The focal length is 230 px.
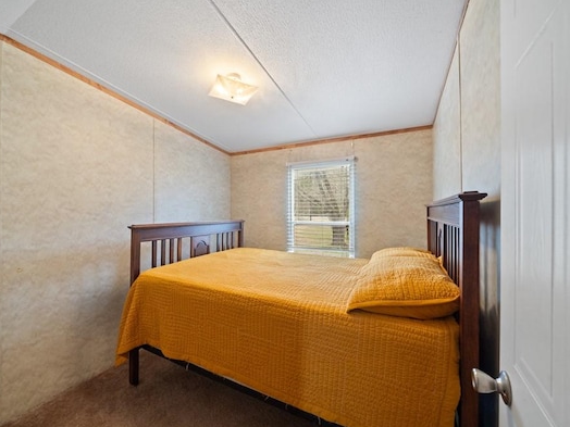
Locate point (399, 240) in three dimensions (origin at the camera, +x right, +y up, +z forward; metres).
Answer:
(1.27, -0.30, 2.75)

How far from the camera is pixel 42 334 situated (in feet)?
4.84

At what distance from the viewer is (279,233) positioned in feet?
10.8

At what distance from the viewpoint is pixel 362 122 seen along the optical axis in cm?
253

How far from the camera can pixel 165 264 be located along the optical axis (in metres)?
2.00

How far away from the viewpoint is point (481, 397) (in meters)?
1.13

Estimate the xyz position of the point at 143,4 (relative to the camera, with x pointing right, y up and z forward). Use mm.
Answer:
(-742, 1086, 1136)

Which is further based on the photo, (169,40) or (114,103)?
(114,103)

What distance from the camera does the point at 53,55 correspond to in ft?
4.72

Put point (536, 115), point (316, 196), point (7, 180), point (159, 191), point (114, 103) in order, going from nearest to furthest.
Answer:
point (536, 115)
point (7, 180)
point (114, 103)
point (159, 191)
point (316, 196)

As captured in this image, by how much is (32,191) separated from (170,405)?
5.52ft

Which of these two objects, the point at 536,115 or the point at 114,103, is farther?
the point at 114,103

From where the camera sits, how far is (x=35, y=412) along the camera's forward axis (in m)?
1.39

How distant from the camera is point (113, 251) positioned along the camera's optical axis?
1904 millimetres

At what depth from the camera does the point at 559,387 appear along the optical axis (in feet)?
1.32

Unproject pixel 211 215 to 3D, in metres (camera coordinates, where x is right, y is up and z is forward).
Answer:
(-1.04, -0.02, 3.16)

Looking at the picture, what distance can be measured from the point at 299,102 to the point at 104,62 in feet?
4.94

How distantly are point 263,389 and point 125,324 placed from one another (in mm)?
1052

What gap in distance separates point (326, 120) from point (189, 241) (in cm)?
191

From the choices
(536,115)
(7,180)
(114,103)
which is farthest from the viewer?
(114,103)

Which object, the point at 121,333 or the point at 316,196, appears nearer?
the point at 121,333

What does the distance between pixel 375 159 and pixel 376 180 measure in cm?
25

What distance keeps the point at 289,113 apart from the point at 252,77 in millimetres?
649
